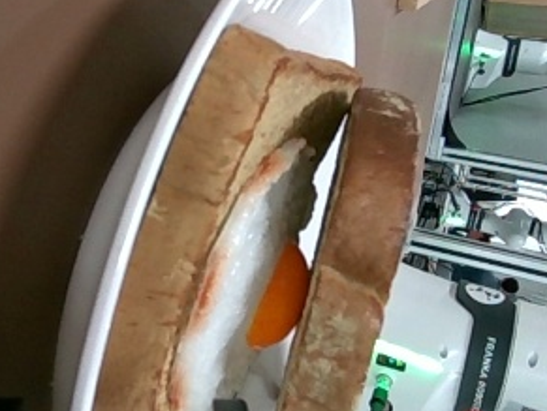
distance from camera to the point at 378,25: 22.0 in
depth at the point at 297,241: 9.2 in
the point at 393,34 observed depth: 25.5 in
estimated depth of the point at 512,132: 94.0 in
3D distance between the point at 297,241 and the point at 369,269: 1.9 in
the point at 467,389 compared to the point at 96,359, nearer: the point at 96,359
the point at 369,269 range from camera: 7.4 in
estimated 3D distance, the point at 467,389 to the point at 393,34: 13.2 in
